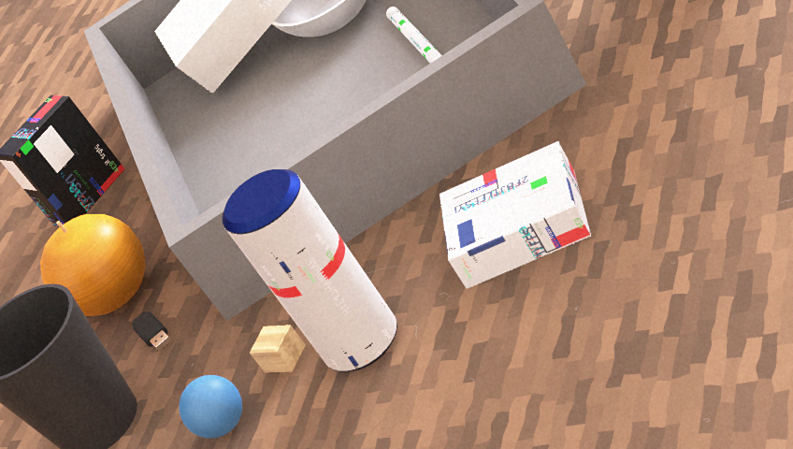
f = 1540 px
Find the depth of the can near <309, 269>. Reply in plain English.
Roughly 35.9 inches.

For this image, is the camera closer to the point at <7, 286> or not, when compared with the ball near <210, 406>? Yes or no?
no

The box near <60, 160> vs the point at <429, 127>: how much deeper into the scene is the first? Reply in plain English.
That's about 8.1 inches.

